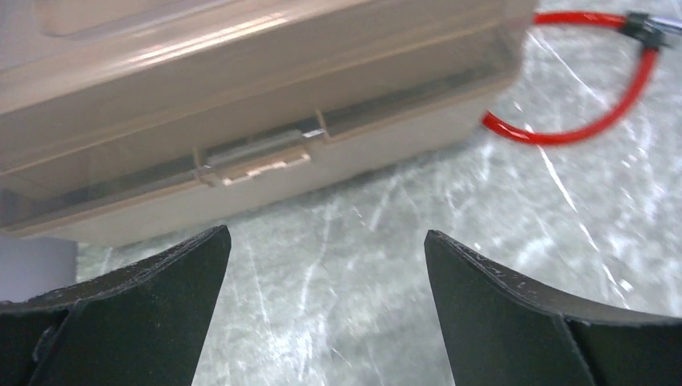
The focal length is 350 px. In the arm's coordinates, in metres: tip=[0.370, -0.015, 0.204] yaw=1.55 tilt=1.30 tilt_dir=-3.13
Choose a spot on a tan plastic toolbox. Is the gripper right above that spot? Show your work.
Tan plastic toolbox: pixel (192, 108)
Going straight down, the gripper lands at: (356, 296)
Offset right in the picture ≈ -0.094 m
Offset up in the picture ≈ 0.096 m
Picture right, in the arm's axes = (cos(yaw), sin(yaw)) = (cos(1.55), sin(1.55)) = (0.021, 1.000)
Picture up, in the arm's axes = (-sin(yaw), cos(yaw)) = (-1.000, 0.021)
Move = offset right × picture right + offset up × picture up = -0.094 × (0.021, 1.000) + 0.096 × (-1.000, 0.021) = (-0.098, -0.092) m
Target = tip + move = (0.370, -0.015) + (-0.098, -0.092) = (0.272, -0.107) m
Distance to move = √((-0.098)² + (-0.092)²) = 0.134 m
Lined up (within 0.02 m)? 0.134 ≥ 0.02, so no
